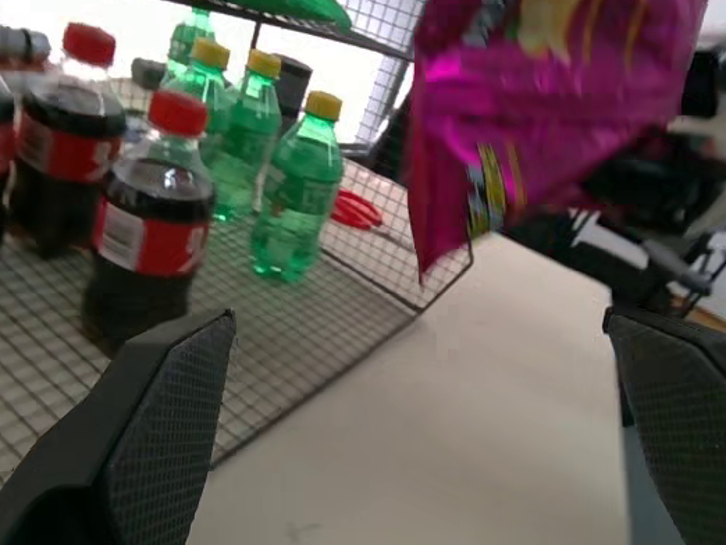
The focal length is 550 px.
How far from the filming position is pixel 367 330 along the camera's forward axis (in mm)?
452

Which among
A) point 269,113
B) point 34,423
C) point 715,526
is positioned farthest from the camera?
point 269,113

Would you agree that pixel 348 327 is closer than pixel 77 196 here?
No

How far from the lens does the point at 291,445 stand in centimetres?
31.2

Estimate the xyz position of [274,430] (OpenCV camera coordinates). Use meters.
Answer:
(-0.052, 0.092, 0.317)

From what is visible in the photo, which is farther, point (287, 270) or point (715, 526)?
point (287, 270)

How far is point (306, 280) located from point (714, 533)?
433mm

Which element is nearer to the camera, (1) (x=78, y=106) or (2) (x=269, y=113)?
(1) (x=78, y=106)

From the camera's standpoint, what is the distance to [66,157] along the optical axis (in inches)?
13.26

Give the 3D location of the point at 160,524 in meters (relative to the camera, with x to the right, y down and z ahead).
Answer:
(-0.026, 0.032, 0.069)

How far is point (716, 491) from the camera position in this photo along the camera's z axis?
0.07 metres

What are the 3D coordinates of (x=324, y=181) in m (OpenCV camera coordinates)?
(-0.030, -0.072, 0.431)

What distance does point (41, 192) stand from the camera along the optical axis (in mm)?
345

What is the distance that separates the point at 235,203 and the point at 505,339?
0.29m

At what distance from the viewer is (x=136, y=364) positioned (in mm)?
72

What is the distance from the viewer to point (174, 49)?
69.2cm

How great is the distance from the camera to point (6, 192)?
35.6cm

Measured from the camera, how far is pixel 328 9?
272 mm

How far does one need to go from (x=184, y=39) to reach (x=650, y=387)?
732 mm

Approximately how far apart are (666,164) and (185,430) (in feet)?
0.98

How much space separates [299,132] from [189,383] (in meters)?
0.37

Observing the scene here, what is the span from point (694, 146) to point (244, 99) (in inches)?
13.79

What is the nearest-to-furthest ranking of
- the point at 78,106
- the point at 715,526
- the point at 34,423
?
the point at 715,526, the point at 34,423, the point at 78,106
